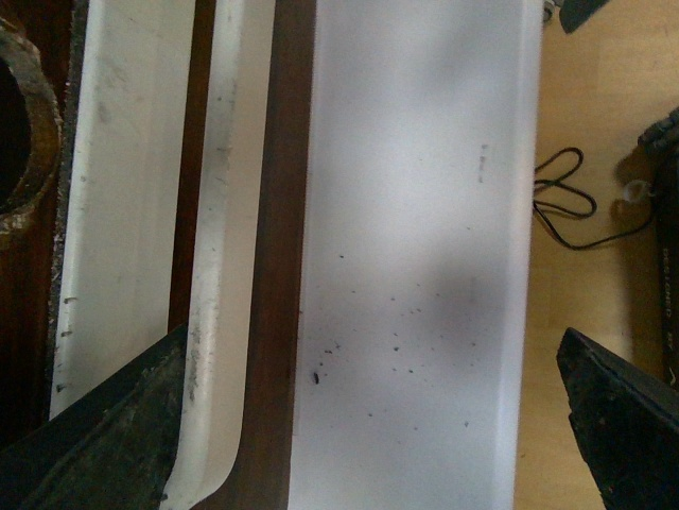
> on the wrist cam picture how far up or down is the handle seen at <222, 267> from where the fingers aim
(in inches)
0.9 up
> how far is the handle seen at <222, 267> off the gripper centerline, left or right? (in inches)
1.4 left
